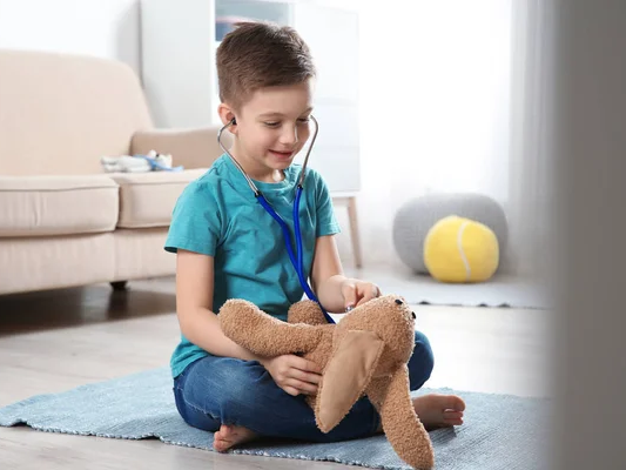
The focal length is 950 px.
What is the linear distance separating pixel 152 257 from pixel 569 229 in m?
2.53

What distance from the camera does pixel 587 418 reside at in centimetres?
21

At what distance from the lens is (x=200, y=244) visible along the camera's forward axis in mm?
1281

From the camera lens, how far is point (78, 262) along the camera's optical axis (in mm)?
2471

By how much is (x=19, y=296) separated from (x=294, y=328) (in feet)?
7.20

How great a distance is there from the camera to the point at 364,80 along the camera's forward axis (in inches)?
161

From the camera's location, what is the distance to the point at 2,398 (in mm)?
1608

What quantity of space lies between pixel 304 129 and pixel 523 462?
51cm

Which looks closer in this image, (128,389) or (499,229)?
(128,389)

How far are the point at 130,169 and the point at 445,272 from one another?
1.16 meters

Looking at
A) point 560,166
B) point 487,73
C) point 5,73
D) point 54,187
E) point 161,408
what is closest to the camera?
point 560,166

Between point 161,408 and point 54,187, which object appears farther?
point 54,187

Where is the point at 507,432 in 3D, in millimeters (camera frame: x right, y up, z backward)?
(266, -270, -1298)

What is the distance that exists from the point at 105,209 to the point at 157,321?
325 millimetres

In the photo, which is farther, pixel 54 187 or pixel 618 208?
pixel 54 187

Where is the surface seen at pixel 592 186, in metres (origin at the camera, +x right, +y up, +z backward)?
(0.06, 0.01, -0.20)

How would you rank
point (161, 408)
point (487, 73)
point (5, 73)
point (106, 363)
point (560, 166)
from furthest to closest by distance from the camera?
point (487, 73)
point (5, 73)
point (106, 363)
point (161, 408)
point (560, 166)

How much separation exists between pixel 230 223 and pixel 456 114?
99.5 inches

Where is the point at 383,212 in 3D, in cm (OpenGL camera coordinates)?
(30, 10, -410)

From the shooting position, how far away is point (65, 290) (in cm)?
329

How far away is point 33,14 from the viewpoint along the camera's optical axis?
3.47 metres

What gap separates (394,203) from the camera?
392cm

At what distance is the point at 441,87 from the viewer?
3.78 meters
